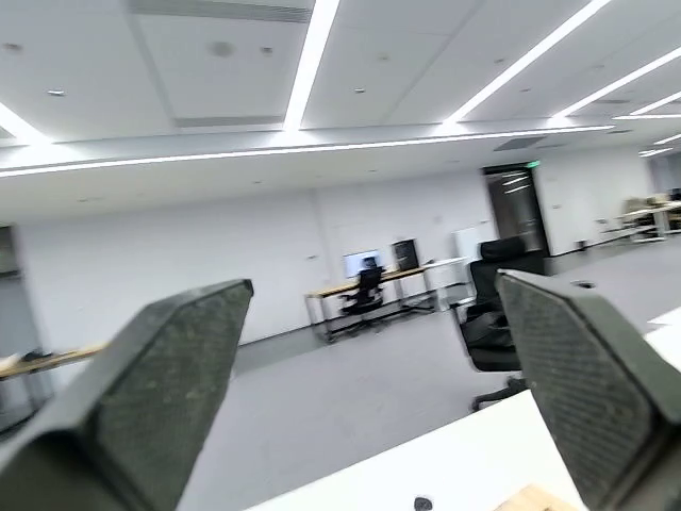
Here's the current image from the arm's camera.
**Question:** 100 millimeters: is point (221, 324) farther than that from the camera?
(A) No
(B) Yes
**Answer:** A

**Question:** 50 millimeters: is point (175, 323) farther than that from the camera?
(A) No
(B) Yes
**Answer:** B

**Question:** 330 millimeters: is point (433, 459) farther than that from the camera?
(A) No
(B) Yes
**Answer:** B

